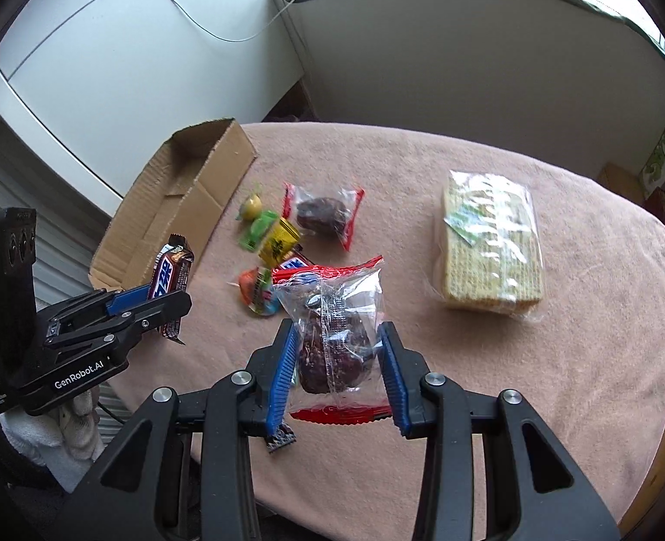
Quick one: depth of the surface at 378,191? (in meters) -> 0.250
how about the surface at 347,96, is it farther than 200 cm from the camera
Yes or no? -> no
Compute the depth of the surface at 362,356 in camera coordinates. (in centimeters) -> 10.4
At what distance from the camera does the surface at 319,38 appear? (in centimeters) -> 52.0
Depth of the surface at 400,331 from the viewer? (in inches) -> 7.7
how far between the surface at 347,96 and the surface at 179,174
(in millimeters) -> 584
